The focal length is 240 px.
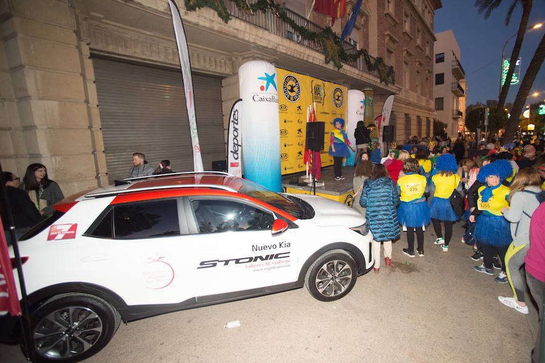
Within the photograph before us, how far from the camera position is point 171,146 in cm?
891

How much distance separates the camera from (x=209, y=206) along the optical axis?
3.00m

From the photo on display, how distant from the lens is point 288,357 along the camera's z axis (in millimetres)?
2534

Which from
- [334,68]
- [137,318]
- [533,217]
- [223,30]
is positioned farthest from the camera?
[334,68]

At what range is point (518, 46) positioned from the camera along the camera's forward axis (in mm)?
13771

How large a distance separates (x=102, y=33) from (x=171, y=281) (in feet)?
24.8

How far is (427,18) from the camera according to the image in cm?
2760

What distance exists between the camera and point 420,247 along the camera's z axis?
4.67m

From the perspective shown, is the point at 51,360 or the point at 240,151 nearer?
the point at 51,360

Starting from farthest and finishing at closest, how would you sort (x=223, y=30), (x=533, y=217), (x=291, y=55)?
(x=291, y=55)
(x=223, y=30)
(x=533, y=217)

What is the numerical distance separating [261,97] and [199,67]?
3.42 meters

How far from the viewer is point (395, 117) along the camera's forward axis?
66.0 ft

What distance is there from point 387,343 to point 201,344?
2082mm

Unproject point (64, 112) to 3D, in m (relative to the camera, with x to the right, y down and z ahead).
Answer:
(-4.84, -1.60, 5.60)

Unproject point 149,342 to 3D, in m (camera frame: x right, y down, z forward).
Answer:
(-1.45, 1.89, 2.83)

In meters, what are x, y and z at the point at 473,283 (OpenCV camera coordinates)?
(3.13, 1.58, 3.75)

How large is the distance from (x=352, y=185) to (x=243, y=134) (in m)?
3.83

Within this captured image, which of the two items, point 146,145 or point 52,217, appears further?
point 146,145

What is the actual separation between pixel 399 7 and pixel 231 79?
763 inches

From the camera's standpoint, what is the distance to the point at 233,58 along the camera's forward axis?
32.4 feet

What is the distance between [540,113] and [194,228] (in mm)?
36317

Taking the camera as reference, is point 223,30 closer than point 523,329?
No

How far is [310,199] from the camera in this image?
4.17 m
